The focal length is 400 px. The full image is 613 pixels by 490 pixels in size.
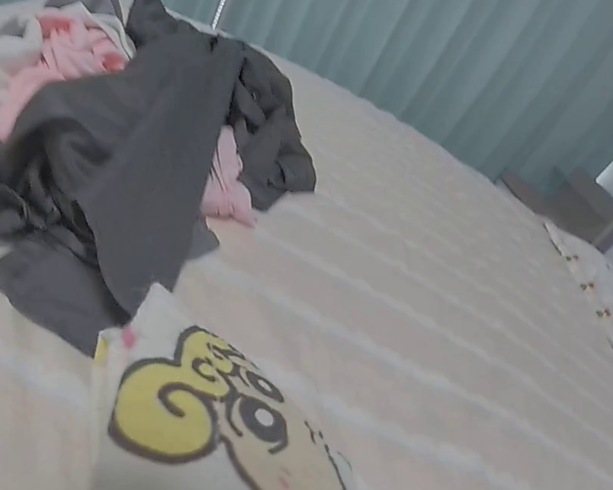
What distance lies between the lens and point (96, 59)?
0.308 meters

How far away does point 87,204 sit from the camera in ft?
0.611

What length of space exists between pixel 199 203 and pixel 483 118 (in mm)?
1609

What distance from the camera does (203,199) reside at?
0.345 meters

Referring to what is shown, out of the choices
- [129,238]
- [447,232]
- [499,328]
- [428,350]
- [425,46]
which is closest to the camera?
[129,238]

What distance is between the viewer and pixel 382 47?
1.460 metres

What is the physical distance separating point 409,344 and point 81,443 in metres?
0.309

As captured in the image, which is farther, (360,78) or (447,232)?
(360,78)

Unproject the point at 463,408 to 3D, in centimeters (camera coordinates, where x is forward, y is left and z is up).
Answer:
(36.1, -15.5, -14.3)

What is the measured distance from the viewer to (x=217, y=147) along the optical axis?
1.219ft

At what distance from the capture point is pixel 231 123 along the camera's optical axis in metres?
0.412

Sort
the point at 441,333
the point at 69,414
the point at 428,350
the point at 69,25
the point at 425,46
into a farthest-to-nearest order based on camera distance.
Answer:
the point at 425,46
the point at 441,333
the point at 428,350
the point at 69,25
the point at 69,414

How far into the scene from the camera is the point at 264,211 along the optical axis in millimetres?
421

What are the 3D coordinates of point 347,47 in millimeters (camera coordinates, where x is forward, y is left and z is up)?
(1456, -176, 710)

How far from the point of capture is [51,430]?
15.1cm

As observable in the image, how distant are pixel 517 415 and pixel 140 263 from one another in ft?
1.385

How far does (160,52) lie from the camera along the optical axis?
1.004 ft

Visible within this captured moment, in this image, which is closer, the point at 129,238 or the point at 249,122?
the point at 129,238

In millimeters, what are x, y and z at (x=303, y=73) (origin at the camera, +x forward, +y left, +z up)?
(1140, -12, 483)

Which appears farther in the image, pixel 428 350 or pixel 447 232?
pixel 447 232

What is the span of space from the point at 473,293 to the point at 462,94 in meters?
1.243

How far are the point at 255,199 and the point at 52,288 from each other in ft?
0.786

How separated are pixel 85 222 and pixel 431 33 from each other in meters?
1.565
